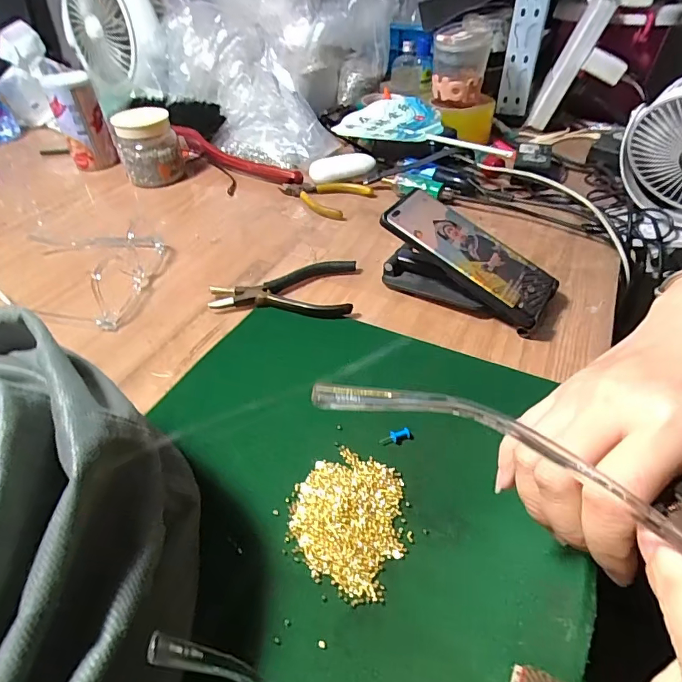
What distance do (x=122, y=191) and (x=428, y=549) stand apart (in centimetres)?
62.3

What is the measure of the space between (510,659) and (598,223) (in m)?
0.451

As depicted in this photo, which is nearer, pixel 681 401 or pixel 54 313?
pixel 681 401

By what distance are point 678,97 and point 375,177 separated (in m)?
0.319

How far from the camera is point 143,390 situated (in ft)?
1.176

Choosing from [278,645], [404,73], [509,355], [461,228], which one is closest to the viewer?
[278,645]

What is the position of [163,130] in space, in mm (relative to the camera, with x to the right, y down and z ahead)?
(-244, -290, 611)

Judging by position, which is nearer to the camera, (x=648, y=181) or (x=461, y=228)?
(x=461, y=228)

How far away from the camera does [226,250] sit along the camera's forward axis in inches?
19.96

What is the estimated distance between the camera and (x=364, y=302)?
0.424 meters

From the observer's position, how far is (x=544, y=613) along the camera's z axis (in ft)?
0.770

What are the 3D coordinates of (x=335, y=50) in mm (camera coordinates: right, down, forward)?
(-9, -515, 789)

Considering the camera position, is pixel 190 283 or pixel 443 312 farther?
pixel 190 283

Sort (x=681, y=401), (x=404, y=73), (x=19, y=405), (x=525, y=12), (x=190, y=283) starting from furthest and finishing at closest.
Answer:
(x=404, y=73) > (x=525, y=12) > (x=190, y=283) > (x=19, y=405) > (x=681, y=401)

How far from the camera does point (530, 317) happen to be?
0.372 m

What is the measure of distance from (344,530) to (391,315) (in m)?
0.206

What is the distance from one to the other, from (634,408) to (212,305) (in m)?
0.350

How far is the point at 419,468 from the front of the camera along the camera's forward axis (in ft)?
0.982

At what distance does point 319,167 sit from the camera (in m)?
0.601

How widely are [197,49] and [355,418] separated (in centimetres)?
70.9

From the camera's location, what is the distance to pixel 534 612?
0.772 feet

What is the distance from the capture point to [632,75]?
66.6cm

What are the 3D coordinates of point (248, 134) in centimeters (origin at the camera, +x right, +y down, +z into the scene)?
(-14.3, -31.9, 68.5)
